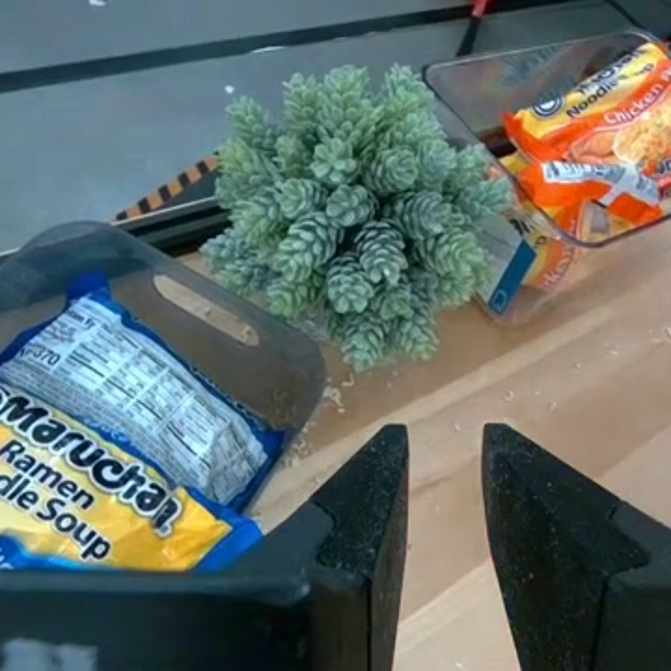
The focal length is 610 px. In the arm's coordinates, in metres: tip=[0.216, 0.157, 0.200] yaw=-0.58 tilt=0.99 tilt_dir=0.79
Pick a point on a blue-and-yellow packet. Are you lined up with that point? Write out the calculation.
Blue-and-yellow packet: at (64, 465)
Going straight down, the gripper lands at: (271, 638)
Offset right in the image ≈ -0.092 m
Offset up in the image ≈ 0.042 m
Image right, in the arm's axes = (cos(yaw), sin(yaw)) = (cos(-0.58), sin(-0.58)) = (0.836, -0.548)
Image up, in the arm's axes = (-sin(yaw), cos(yaw)) = (0.548, 0.836)
Move = offset right × image right + offset up × image up = -0.092 × (0.836, -0.548) + 0.042 × (0.548, 0.836) = (-0.054, 0.086) m
Goal = tip + move = (0.216, 0.157) + (-0.054, 0.086) = (0.162, 0.243) m
Distance to move = √((-0.054)² + 0.086²) = 0.102 m
Lined up (within 0.02 m)? 0.102 ≥ 0.02, so no
